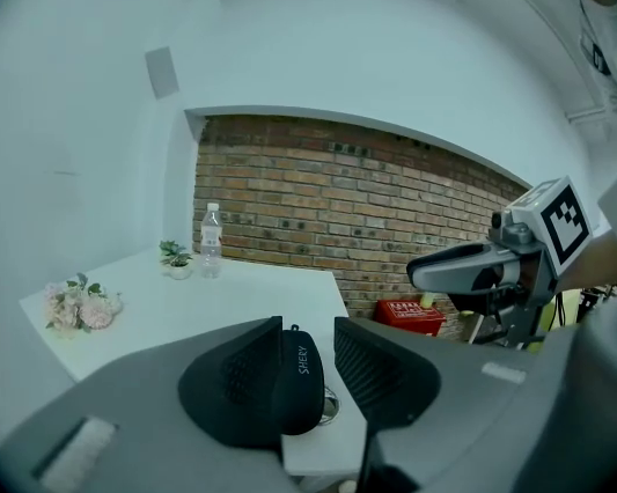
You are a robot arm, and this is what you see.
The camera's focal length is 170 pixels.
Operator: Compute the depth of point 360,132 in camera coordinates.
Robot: 0.747 metres
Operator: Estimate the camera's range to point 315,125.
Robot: 0.736 metres
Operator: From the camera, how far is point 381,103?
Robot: 0.588 metres
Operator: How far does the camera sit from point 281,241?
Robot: 0.855 metres
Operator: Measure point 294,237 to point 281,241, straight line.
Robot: 0.066 metres
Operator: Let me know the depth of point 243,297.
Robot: 0.427 metres
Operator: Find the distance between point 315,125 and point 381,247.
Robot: 0.700 metres
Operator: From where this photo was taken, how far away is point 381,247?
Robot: 0.878 metres
